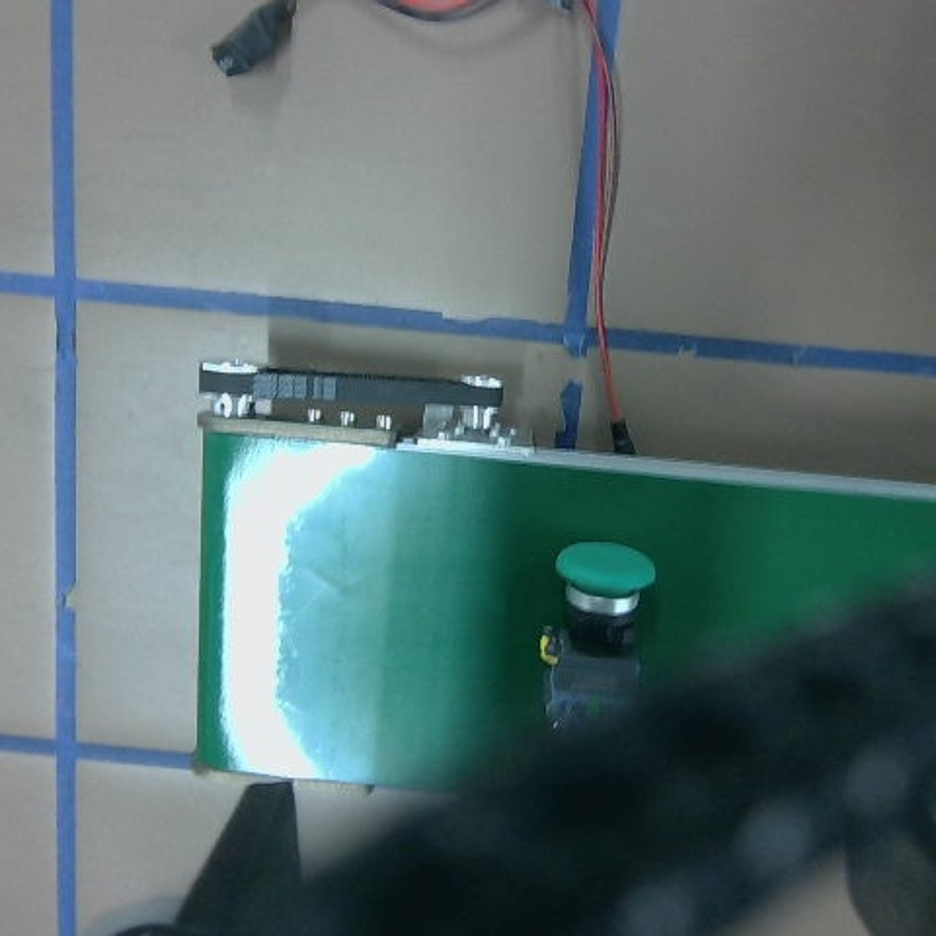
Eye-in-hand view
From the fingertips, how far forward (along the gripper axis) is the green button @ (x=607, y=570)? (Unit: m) 0.195
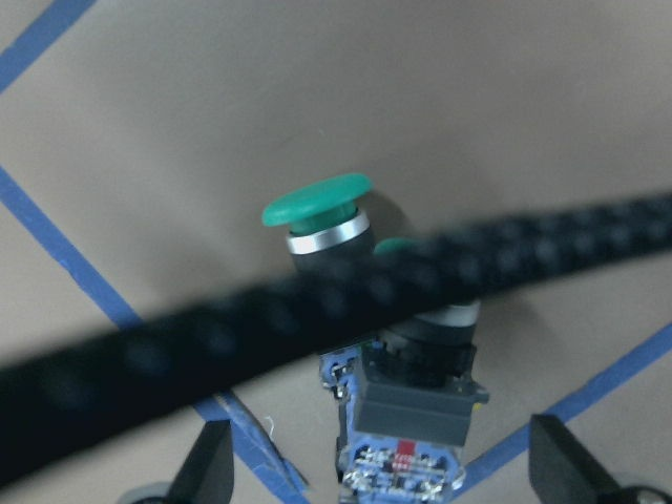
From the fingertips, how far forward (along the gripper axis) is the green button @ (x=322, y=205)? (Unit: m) 0.006
